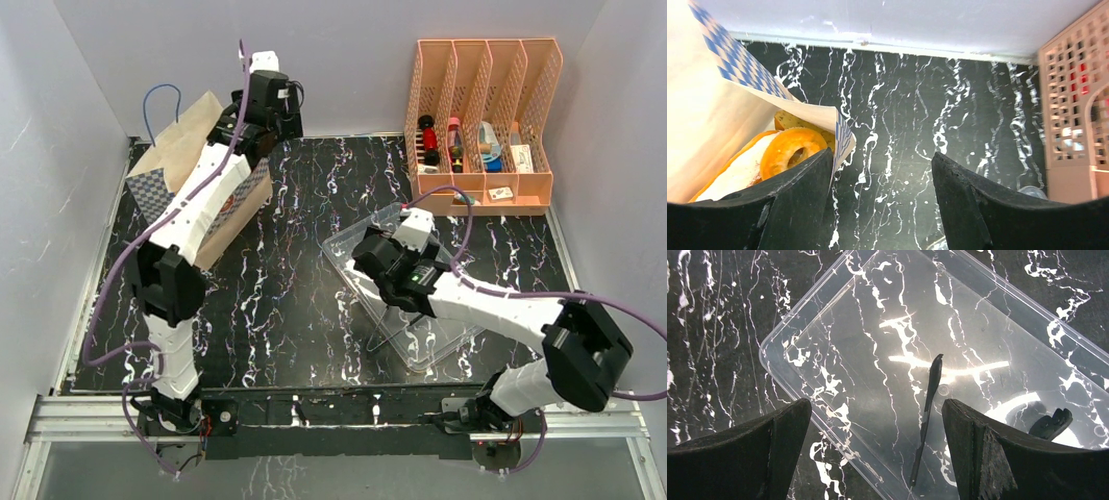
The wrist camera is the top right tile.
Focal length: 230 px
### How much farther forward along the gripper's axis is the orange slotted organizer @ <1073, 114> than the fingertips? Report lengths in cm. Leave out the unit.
18.4

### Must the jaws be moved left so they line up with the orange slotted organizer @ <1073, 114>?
Nope.

